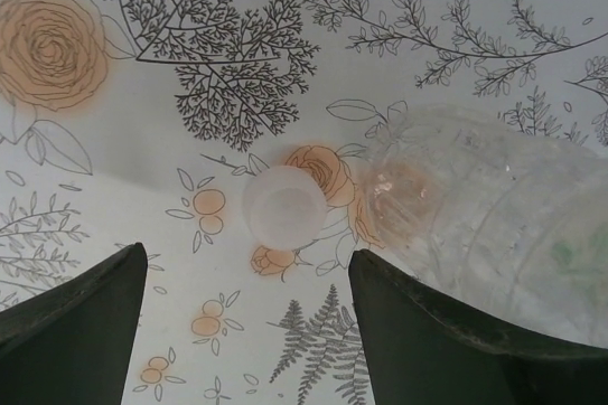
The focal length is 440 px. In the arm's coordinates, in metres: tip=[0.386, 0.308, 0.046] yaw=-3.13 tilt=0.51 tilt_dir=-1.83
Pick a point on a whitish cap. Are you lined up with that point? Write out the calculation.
Whitish cap: at (283, 206)
Where the gripper would land: (236, 215)
Offset right in the image ≈ 0.020 m
Offset up in the image ≈ 0.004 m
Image right, in the arm's axes = (cos(yaw), sin(yaw)) = (cos(-3.13), sin(-3.13)) = (-1.000, -0.012)
Image up, in the arm's axes = (-sin(yaw), cos(yaw)) = (0.012, -1.000)
Move = offset right × image right + offset up × image up = 0.020 × (-1.000, -0.012) + 0.004 × (0.012, -1.000) = (-0.020, -0.004) m
New position = tip + move = (0.386, 0.308) + (-0.020, -0.004) = (0.366, 0.304) m
Distance to move = √((-0.020)² + (-0.004)²) = 0.02040 m
Lined up (within 0.02 m)? 0.02040 ≥ 0.02, so no
